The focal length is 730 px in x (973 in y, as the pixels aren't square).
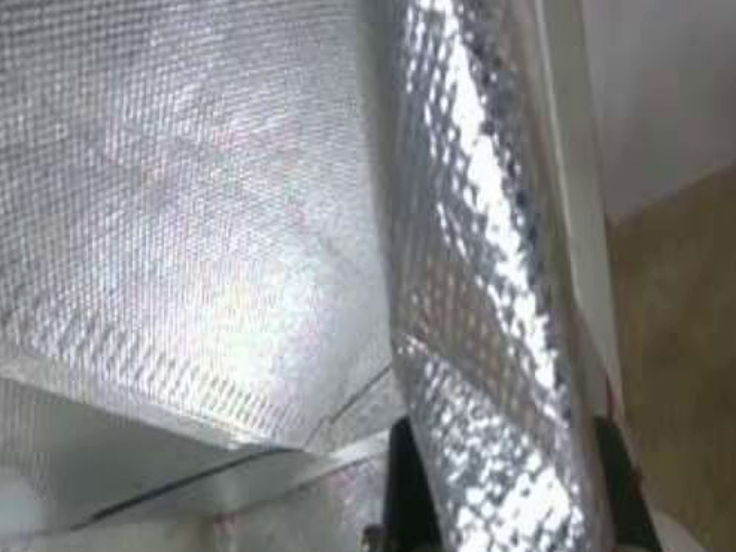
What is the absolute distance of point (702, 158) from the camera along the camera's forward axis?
56.64 inches

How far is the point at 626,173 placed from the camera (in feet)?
4.715

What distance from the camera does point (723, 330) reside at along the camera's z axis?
44.59 inches

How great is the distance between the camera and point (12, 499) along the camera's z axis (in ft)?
0.776

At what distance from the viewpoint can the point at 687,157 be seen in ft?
4.702

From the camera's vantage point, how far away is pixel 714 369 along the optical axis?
1088 mm

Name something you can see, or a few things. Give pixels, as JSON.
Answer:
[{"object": "silver foil wall", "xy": [495, 428]}]
